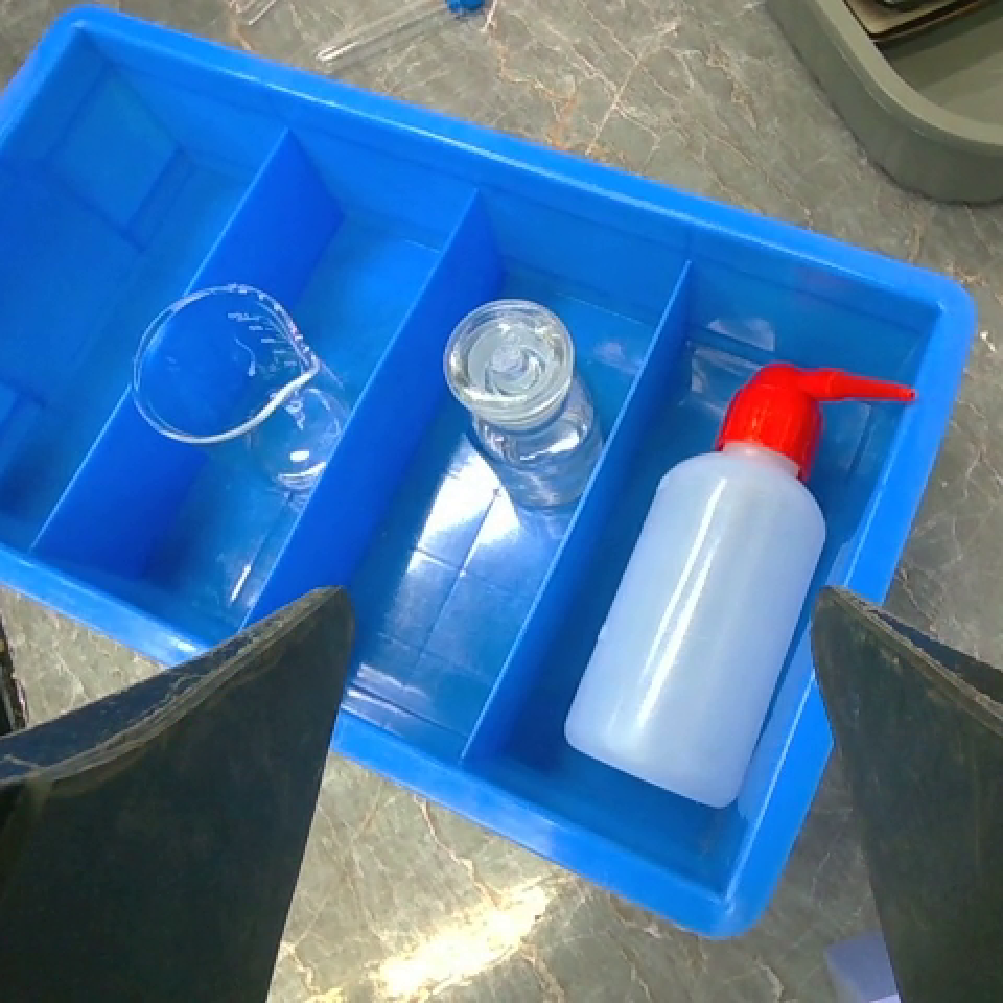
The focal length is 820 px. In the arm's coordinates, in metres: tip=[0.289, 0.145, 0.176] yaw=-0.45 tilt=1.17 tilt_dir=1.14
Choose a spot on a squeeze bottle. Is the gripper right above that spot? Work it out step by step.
Squeeze bottle: at (688, 657)
Spot straight below the gripper: (603, 678)
Error right in the picture: about 0.026 m
Error up in the picture: about 0.005 m
Picture right, in the arm's axes = (cos(yaw), sin(yaw)) = (cos(-0.45), sin(-0.45)) = (0.900, -0.435)
Picture up, in the arm's axes = (-sin(yaw), cos(yaw)) = (0.435, 0.900)
Move = error right * picture right + error up * picture up = 0.026 * (0.900, -0.435) + 0.005 * (0.435, 0.900) = (0.026, -0.007) m
Target = tip + move = (0.289, 0.145) + (0.026, -0.007) = (0.315, 0.138) m
Distance to move = sqrt(0.026^2 + (-0.007)^2) = 0.027 m
Lined up (within 0.02 m)? 0.027 >= 0.02, so no
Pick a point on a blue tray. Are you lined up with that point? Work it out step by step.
Blue tray: at (149, 166)
Spot straight below the gripper: (603, 678)
Error right in the picture: about -0.196 m
Error up in the picture: about 0.223 m
Picture right, in the arm's axes = (cos(yaw), sin(yaw)) = (cos(-0.45), sin(-0.45)) = (0.900, -0.435)
Picture up, in the arm's axes = (-sin(yaw), cos(yaw)) = (0.435, 0.900)
Move = error right * picture right + error up * picture up = -0.196 * (0.900, -0.435) + 0.223 * (0.435, 0.900) = (-0.079, 0.286) m
Target = tip + move = (0.289, 0.145) + (-0.079, 0.286) = (0.210, 0.431) m
Distance to move = sqrt((-0.079)^2 + 0.286^2) = 0.297 m
Lined up (within 0.02 m)? 0.297 >= 0.02, so no
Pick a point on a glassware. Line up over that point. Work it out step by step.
Glassware: at (228, 370)
Spot straight below the gripper: (603, 678)
Error right in the picture: about -0.147 m
Error up in the picture: about 0.123 m
Picture right, in the arm's axes = (cos(yaw), sin(yaw)) = (cos(-0.45), sin(-0.45)) = (0.900, -0.435)
Picture up, in the arm's axes = (-sin(yaw), cos(yaw)) = (0.435, 0.900)
Move = error right * picture right + error up * picture up = -0.147 * (0.900, -0.435) + 0.123 * (0.435, 0.900) = (-0.079, 0.175) m
Target = tip + move = (0.289, 0.145) + (-0.079, 0.175) = (0.210, 0.320) m
Distance to move = sqrt((-0.079)^2 + 0.175^2) = 0.192 m
Lined up before moving (within 0.02 m)? 0.192 >= 0.02, so no
